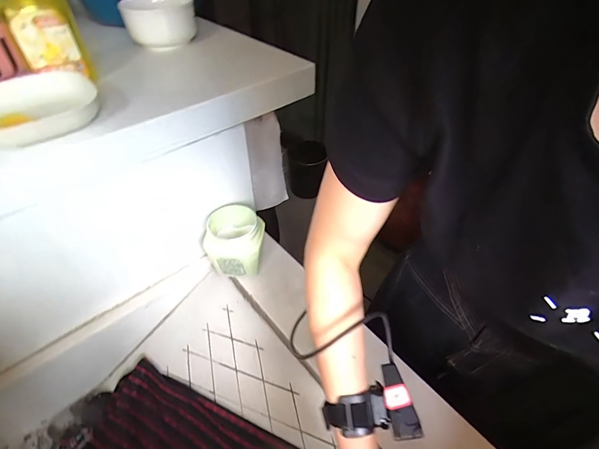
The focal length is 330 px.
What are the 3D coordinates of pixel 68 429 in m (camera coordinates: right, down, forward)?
(-0.382, 0.339, 0.552)

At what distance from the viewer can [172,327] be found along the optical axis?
61.7cm

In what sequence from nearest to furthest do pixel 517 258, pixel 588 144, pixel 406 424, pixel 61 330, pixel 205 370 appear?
pixel 588 144 → pixel 517 258 → pixel 406 424 → pixel 61 330 → pixel 205 370

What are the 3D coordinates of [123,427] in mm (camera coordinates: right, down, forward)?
(-286, 331, 544)

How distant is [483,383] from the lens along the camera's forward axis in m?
0.41

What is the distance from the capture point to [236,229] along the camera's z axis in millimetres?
592

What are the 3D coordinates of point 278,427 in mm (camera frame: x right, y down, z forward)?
(-30, 293, 482)

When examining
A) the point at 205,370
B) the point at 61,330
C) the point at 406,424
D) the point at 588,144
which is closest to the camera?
the point at 588,144

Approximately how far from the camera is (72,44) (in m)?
0.43

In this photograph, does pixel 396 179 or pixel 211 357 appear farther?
pixel 211 357

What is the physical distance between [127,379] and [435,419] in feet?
1.61

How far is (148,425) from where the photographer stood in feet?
1.77

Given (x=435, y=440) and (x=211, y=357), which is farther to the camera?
(x=211, y=357)

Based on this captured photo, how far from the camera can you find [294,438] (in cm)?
46.6

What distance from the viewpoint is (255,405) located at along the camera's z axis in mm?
508

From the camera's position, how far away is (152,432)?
532 mm

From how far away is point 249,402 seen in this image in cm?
51.3

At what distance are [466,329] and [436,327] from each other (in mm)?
67

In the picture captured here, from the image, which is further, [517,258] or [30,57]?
[30,57]

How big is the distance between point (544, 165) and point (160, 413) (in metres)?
0.61

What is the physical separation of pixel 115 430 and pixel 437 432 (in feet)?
1.62

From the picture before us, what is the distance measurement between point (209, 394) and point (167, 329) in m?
0.15

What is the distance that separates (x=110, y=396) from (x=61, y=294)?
228 millimetres
